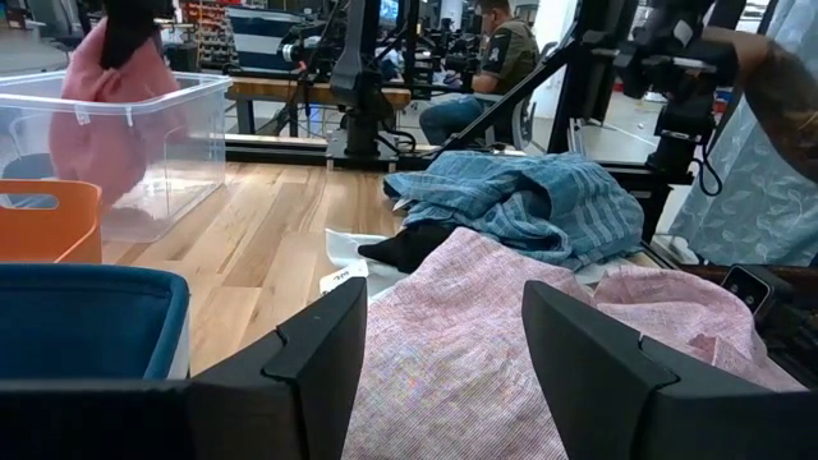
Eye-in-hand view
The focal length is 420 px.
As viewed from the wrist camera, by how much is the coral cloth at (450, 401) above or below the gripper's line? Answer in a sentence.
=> Looking through the wrist camera, the vertical separation between the gripper's forward line and the coral cloth at (450, 401) is 10.1 cm down.
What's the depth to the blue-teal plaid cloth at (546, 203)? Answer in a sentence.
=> Relative to the camera, the blue-teal plaid cloth at (546, 203) sits at a depth of 45.8 cm.
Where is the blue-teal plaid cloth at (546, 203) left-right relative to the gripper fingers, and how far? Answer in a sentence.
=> Taken left-right from the claw, the blue-teal plaid cloth at (546, 203) is located 13.7 cm to the right.
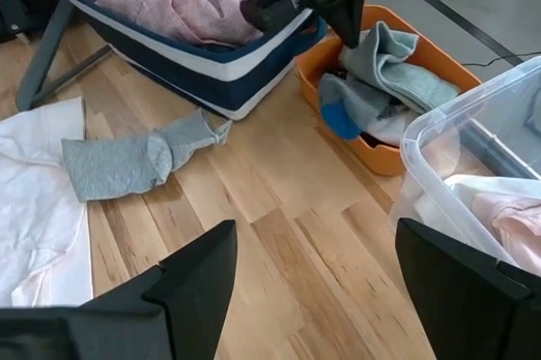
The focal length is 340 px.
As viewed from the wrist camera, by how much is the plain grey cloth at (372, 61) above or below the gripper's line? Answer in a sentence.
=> Looking through the wrist camera, the vertical separation between the gripper's forward line and the plain grey cloth at (372, 61) is 4.4 cm up.
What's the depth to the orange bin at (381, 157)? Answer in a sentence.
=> Relative to the camera, the orange bin at (381, 157) sits at a depth of 36.7 cm.
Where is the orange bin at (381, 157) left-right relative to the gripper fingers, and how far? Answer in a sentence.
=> Taken left-right from the claw, the orange bin at (381, 157) is located 8.9 cm to the right.
